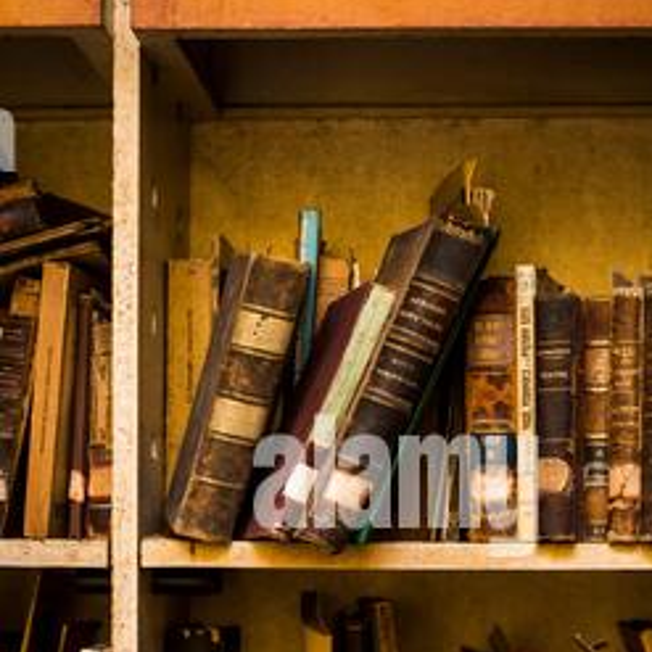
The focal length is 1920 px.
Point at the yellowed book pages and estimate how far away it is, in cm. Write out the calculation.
Location: (51, 402)
Edges: (43, 537), (62, 262)
Apparent size = √((62 - 43)² + (537 - 262)²) = 276 px
Actual size ≈ 19.9 cm
Distance = focal length · actual size / apparent size = 1920 · 19.9 / 276 = 138.4 cm
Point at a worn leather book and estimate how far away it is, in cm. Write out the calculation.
Location: (402, 360)
Edges: (331, 547), (455, 225)
Apparent size = √((455 - 331)² + (547 - 225)²) = 345 px
Actual size ≈ 23.9 cm
Distance = focal length · actual size / apparent size = 1920 · 23.9 / 345 = 133.0 cm
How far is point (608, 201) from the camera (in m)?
1.58
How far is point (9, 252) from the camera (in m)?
1.41
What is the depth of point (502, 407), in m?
1.37
